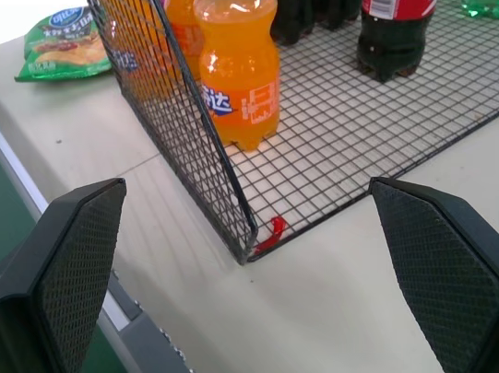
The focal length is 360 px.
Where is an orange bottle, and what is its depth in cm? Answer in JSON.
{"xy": [236, 2], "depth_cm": 23.0}
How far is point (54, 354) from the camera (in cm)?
6.3
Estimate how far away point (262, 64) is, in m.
0.255
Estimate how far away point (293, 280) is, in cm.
22.1
